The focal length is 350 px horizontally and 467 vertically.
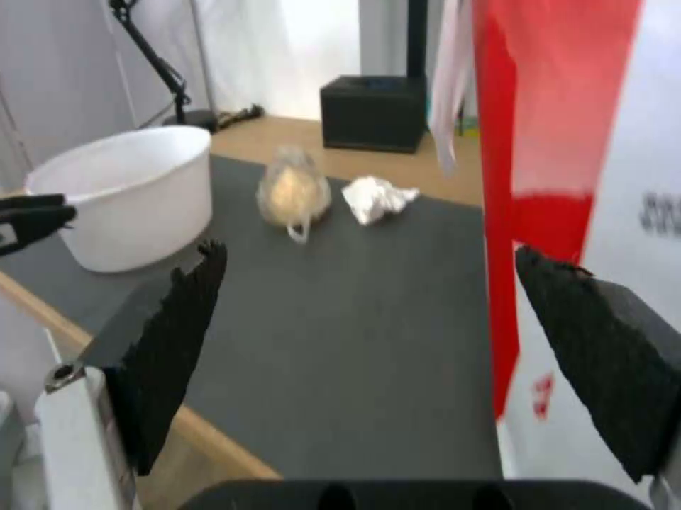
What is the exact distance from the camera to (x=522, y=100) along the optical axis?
166 millimetres

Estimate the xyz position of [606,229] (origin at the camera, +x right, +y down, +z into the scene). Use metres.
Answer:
(0.107, -0.008, 0.139)

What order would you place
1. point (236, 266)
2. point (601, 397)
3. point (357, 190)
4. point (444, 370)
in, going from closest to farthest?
point (601, 397) < point (444, 370) < point (236, 266) < point (357, 190)

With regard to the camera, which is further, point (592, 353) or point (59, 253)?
point (59, 253)

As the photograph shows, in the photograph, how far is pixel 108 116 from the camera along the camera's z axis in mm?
1188

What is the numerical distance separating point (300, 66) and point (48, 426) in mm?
937

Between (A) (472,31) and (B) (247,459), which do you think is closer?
(A) (472,31)

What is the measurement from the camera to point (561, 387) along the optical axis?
0.552 ft

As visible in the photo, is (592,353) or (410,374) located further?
(410,374)

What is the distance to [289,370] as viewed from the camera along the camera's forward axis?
0.32 meters

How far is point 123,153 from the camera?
55.4 centimetres

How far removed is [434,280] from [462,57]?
0.22 metres

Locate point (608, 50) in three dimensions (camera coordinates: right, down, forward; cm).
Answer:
(9.8, -5.6, 12.6)

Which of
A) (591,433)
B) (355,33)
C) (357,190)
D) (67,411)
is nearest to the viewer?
(67,411)

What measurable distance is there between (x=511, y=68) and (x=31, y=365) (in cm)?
129.8

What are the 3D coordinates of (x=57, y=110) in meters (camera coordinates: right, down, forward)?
(-0.845, -0.322, 1.017)

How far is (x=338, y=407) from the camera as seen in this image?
289mm

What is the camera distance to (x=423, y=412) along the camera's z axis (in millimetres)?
280

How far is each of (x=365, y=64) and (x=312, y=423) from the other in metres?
0.73

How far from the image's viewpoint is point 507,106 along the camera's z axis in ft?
0.59

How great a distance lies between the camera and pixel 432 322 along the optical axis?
1.153 feet

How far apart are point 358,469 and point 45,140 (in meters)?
1.19

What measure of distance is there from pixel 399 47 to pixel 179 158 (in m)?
0.67
